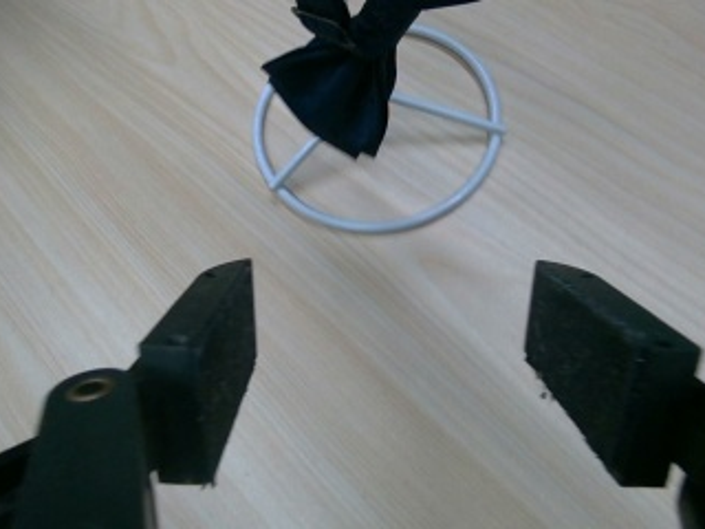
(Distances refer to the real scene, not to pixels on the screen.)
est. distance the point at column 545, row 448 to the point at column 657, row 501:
1.8 in
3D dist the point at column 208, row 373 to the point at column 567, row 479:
7.2 in
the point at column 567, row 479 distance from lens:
7.8 in
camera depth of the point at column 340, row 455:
8.3 in
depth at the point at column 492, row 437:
8.1 in
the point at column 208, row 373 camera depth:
2.8 in
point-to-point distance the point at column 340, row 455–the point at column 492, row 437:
2.6 in
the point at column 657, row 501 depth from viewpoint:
7.5 in
